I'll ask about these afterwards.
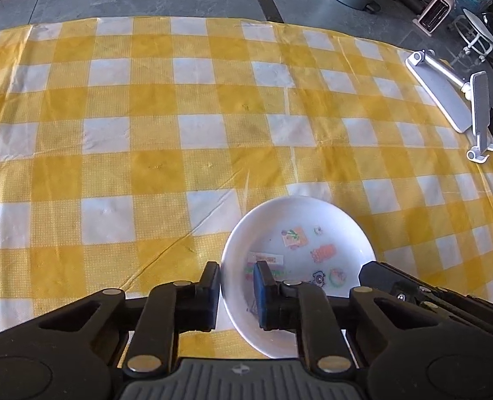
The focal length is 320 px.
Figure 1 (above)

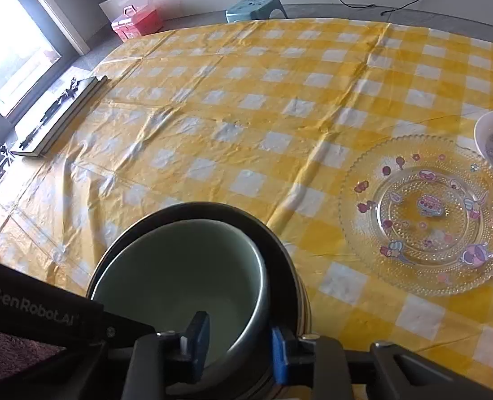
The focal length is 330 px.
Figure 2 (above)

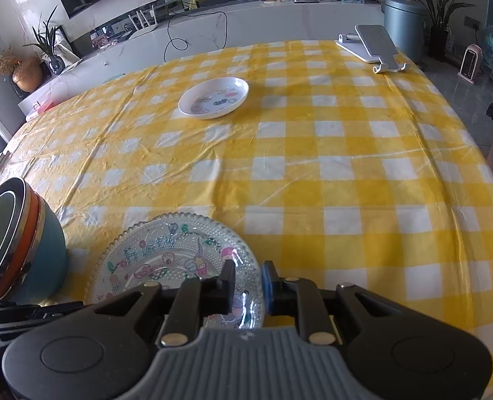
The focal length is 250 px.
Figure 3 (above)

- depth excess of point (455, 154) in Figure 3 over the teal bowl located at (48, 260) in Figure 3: 33 mm
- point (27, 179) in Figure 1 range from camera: 163 mm
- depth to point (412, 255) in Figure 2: 228 mm
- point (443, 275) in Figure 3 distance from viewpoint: 143 mm
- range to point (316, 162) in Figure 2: 314 mm
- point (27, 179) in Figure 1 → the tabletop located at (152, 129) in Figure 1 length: 87 mm
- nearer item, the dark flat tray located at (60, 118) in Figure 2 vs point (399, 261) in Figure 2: point (399, 261) in Figure 2
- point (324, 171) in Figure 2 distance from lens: 303 mm
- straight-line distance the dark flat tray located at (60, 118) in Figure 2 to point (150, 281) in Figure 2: 538 mm
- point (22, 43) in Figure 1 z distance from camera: 194 mm
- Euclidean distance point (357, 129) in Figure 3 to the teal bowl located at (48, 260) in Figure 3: 338 mm
